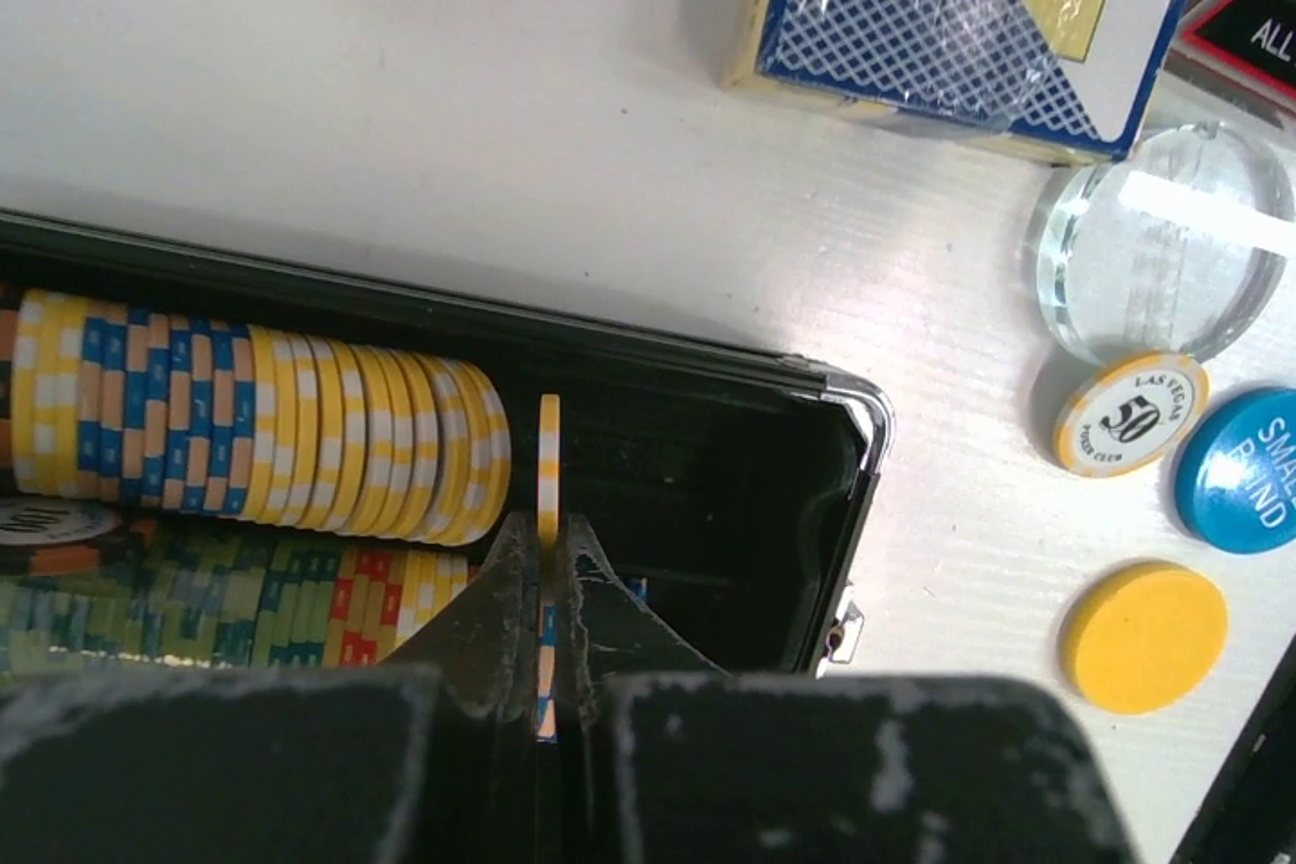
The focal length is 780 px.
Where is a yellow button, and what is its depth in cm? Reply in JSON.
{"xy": [1145, 634], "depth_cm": 23.2}
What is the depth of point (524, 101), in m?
0.17
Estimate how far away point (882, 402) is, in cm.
16.2
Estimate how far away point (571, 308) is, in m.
0.19
